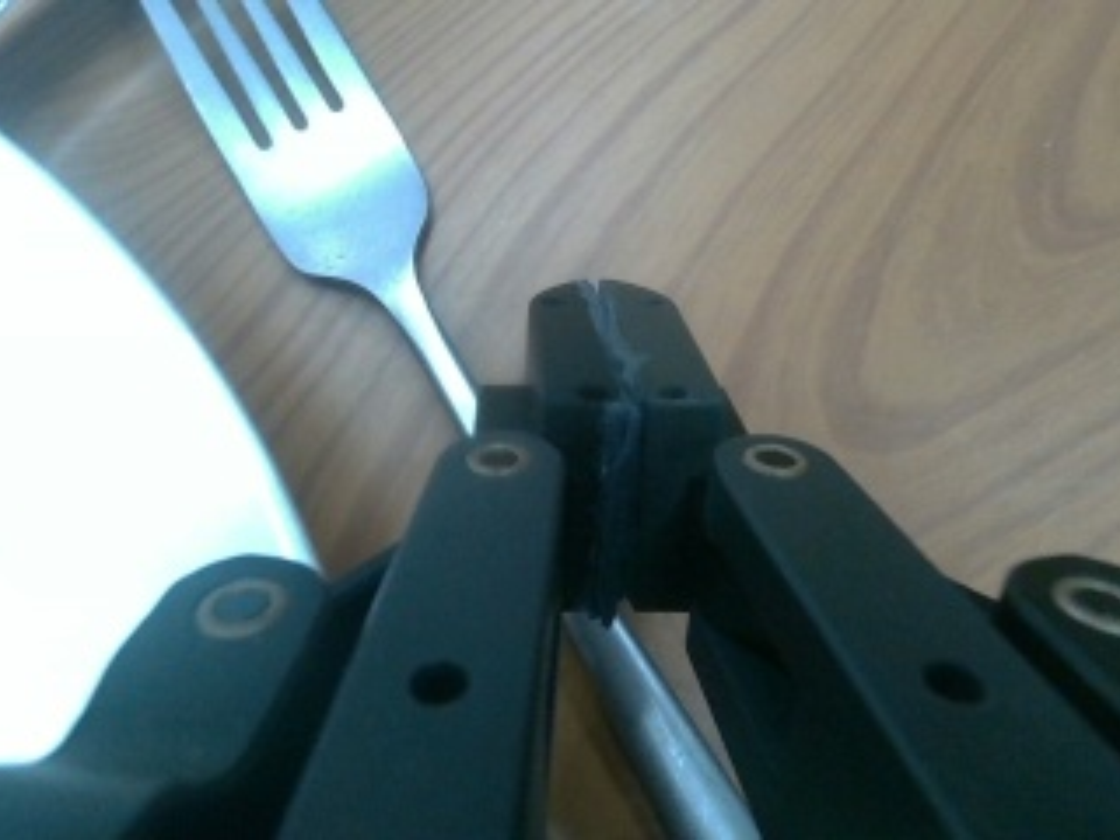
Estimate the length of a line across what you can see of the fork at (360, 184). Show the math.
Actual span ≈ 2.2 cm
Opposite edges: (274, 236), (410, 155)
Apparent span = √((410 - 274)² + (236 - 155)²) = 158 px
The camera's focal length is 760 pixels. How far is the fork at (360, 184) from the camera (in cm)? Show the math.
Depth = focal length × actual span / apparent span = 760 × 2.2 / 158 = 10.6 cm
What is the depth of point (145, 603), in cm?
7.8
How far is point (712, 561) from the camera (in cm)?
8.5
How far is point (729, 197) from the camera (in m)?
0.112
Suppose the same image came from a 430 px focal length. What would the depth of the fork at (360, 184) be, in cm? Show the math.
Depth = focal length × actual span / apparent span = 430 × 2.2 / 158 = 6.0 cm
